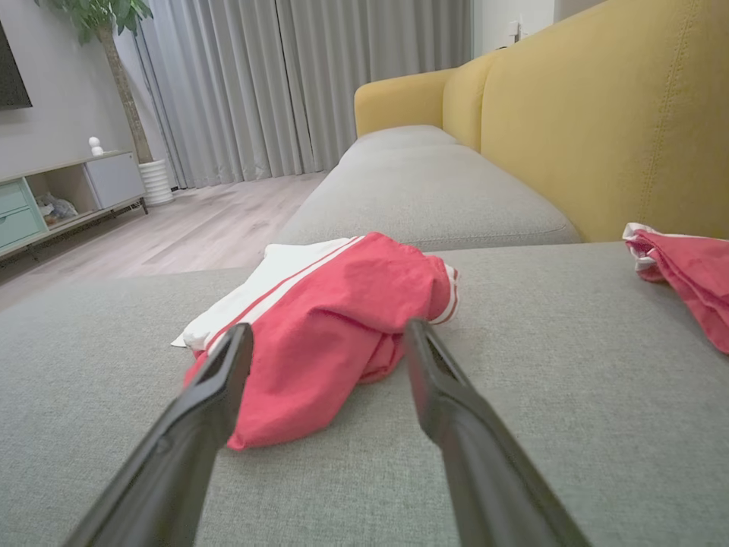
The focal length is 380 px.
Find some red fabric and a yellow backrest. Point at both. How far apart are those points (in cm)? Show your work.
Red fabric: at (327, 331), depth ≈ 22.4 cm
Yellow backrest: at (645, 101), depth ≈ 48.2 cm
Difference across the image ≈ 51.5 cm
Depth difference = 48.2 - 22.4 = 25.8 cm
Total distance = √(difference across the image² + depth difference²) = √(51.5² + 25.8²) = 57.6 cm
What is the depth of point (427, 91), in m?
2.49
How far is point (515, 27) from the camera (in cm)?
188.3
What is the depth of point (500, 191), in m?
0.75
